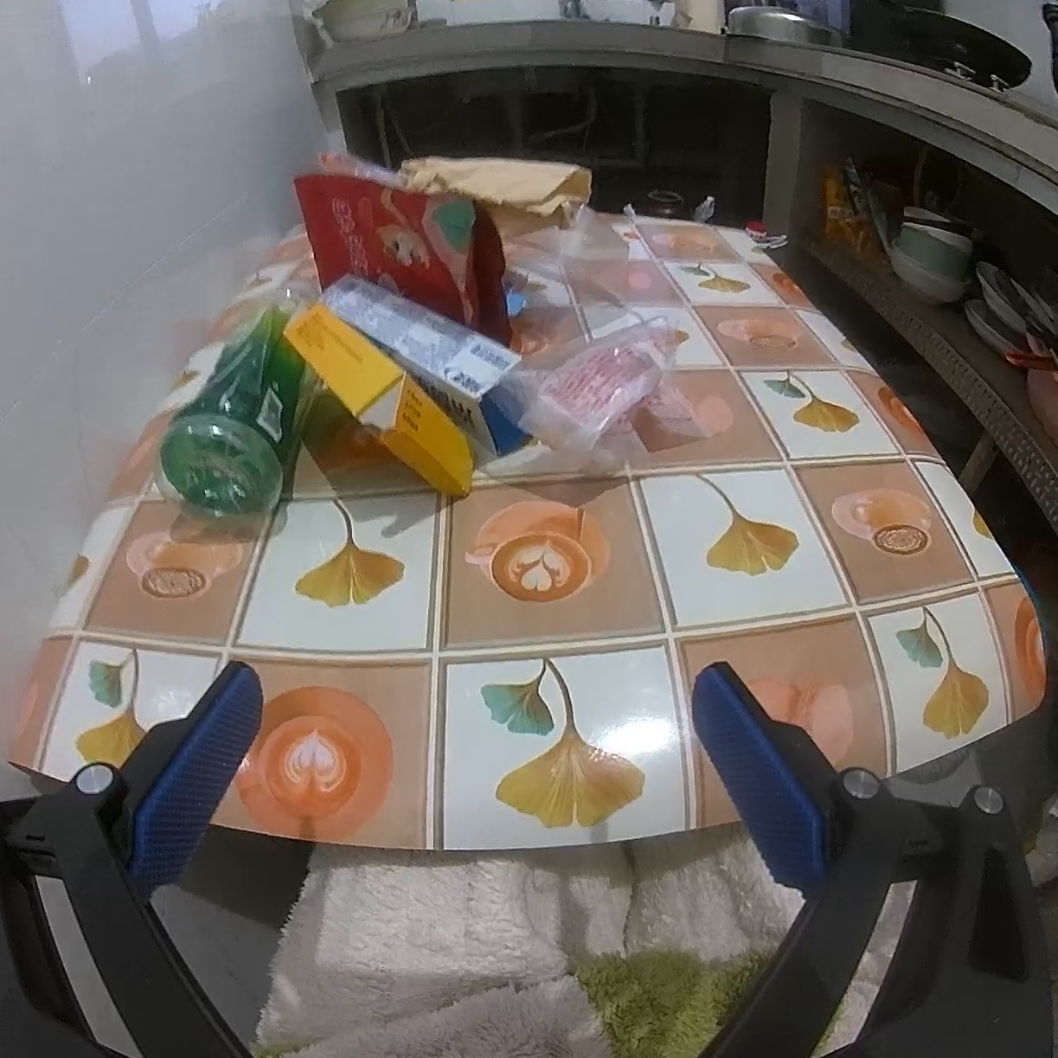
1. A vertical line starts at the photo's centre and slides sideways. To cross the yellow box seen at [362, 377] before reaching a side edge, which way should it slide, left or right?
Left.
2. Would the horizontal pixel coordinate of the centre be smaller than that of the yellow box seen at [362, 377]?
No.
